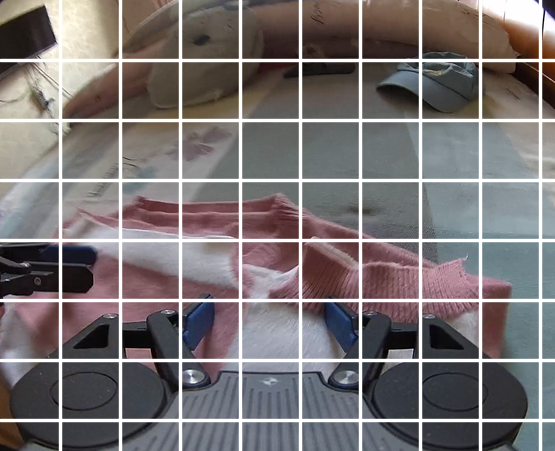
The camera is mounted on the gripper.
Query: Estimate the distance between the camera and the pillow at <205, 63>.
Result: about 0.541m
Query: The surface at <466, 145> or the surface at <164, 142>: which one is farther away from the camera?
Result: the surface at <164, 142>
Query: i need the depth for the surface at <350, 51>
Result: about 0.602m
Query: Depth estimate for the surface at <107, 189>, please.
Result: about 0.403m
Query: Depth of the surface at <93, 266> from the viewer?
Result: about 0.224m
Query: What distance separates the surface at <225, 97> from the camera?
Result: about 0.556m
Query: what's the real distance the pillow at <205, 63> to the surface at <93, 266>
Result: about 0.541m
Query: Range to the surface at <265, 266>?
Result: about 0.203m
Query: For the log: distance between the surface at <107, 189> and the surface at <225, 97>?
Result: about 0.336m
